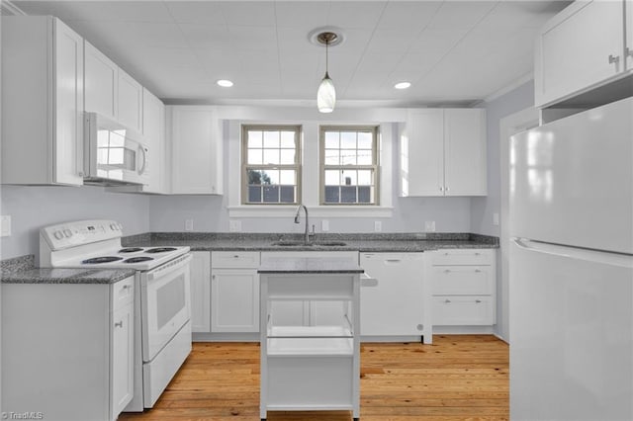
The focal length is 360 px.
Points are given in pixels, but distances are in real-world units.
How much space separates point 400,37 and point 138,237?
121 inches

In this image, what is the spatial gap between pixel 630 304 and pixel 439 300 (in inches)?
92.3

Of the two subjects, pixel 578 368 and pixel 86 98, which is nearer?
pixel 578 368

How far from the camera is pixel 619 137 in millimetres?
1317

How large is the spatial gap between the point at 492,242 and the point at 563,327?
7.01 ft

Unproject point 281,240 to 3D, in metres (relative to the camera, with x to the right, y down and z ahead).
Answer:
(-0.39, 0.33, 3.97)

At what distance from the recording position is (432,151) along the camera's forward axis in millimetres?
3822

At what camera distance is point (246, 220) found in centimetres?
404

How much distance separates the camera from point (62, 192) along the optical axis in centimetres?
256

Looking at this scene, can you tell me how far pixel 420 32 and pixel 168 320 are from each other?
8.61 ft

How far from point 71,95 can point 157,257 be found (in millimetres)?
1136

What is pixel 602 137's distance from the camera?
54.7 inches

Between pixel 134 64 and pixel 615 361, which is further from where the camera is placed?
pixel 134 64

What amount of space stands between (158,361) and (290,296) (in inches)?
41.7

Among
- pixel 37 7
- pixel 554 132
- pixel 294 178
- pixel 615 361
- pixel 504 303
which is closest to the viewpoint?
pixel 615 361

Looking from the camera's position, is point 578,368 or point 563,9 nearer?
point 578,368

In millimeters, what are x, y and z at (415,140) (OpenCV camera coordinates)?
(1054, -739, 3830)

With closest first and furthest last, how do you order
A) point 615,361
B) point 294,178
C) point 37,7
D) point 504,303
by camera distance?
point 615,361
point 37,7
point 504,303
point 294,178

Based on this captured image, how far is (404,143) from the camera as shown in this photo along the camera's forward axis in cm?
393

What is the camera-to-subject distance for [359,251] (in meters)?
3.41

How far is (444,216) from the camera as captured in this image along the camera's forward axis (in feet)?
13.5

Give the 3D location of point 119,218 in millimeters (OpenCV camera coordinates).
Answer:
(-1818, 77, 3330)

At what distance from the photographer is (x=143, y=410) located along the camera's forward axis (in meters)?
2.29
